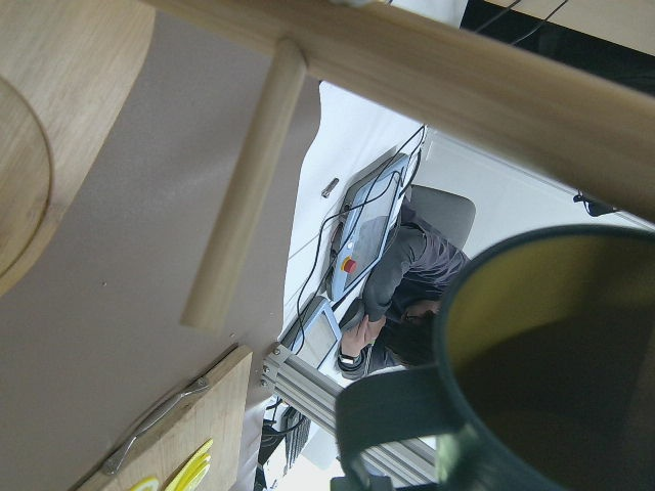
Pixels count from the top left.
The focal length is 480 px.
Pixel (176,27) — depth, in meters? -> That's 0.250 m.
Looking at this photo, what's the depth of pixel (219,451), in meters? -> 0.592 m, roughly.
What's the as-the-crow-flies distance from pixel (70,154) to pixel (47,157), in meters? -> Roughly 0.011 m.
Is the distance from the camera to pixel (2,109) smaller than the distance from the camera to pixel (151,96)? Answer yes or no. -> Yes.
